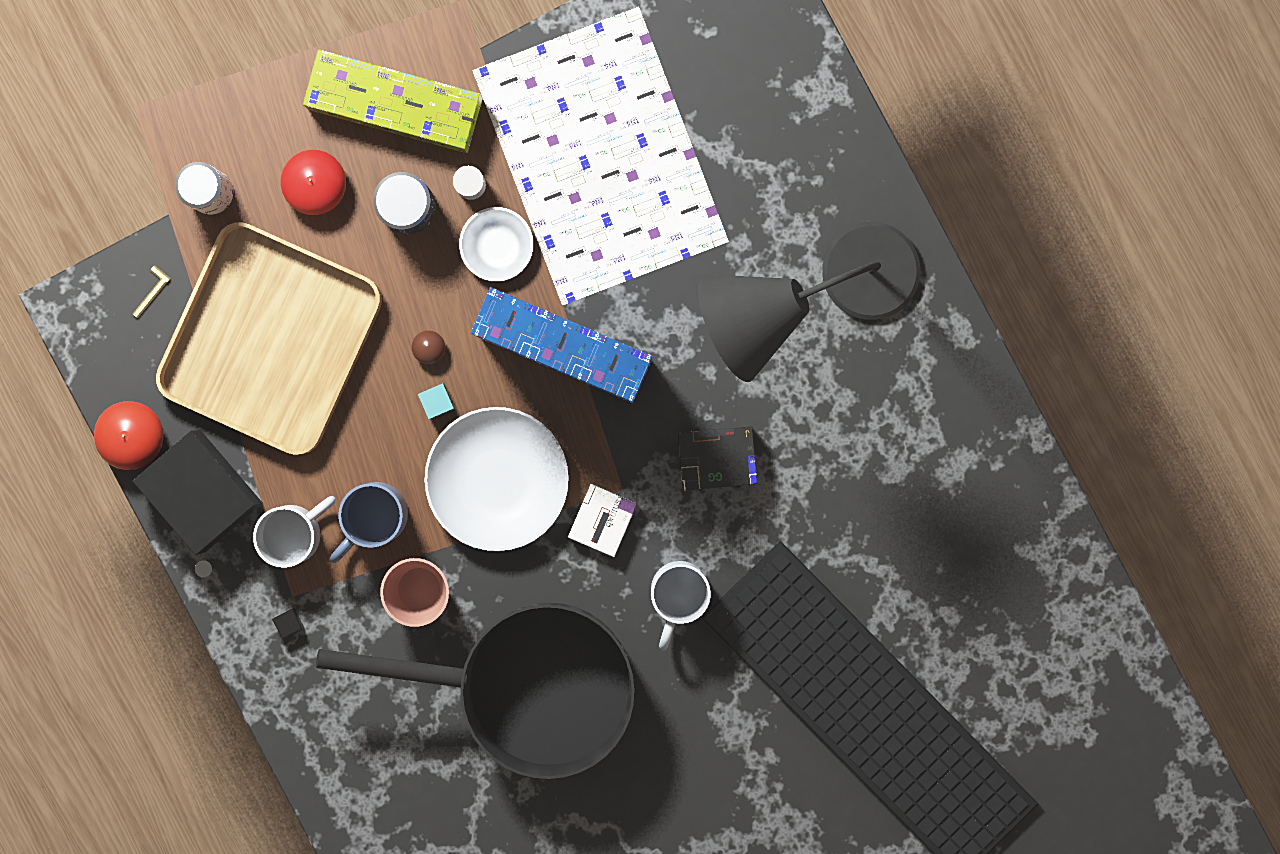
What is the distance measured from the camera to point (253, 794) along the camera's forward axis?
4996mm

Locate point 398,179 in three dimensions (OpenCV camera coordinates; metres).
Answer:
(-0.277, -0.284, 4.233)

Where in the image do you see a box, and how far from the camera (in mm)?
(561, 345), 4086 mm

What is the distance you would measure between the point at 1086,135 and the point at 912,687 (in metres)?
1.00

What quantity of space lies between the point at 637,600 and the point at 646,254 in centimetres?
40.8

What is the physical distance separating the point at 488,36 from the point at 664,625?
3.354 feet

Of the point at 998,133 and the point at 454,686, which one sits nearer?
the point at 454,686

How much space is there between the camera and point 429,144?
14.288 ft

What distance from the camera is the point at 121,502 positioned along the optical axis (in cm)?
499.6

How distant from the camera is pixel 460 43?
435.5cm

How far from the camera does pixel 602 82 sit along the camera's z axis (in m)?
4.36

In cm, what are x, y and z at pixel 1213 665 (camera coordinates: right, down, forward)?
(77.6, 32.3, 499.6)

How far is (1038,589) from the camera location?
435.6cm

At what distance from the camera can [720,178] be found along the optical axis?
435.5cm

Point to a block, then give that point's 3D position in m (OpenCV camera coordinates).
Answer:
(436,401), at (-0.238, -0.030, 4.323)

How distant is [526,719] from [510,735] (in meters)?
0.03

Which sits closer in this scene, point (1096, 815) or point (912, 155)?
point (1096, 815)

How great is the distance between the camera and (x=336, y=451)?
435.5 cm

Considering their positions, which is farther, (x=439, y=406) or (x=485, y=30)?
(x=485, y=30)
